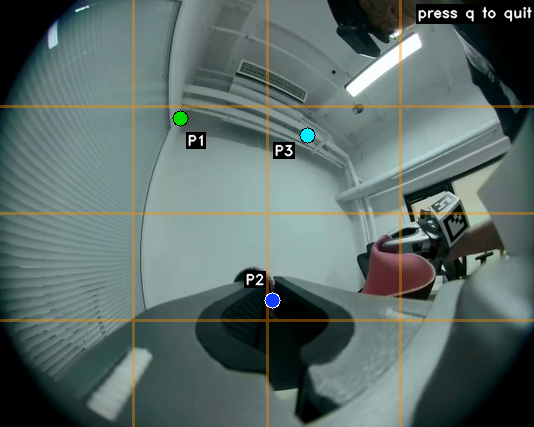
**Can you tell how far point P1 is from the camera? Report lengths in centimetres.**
101 centimeters

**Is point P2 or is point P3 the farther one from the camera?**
point P3

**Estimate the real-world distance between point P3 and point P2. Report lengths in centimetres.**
209 centimeters

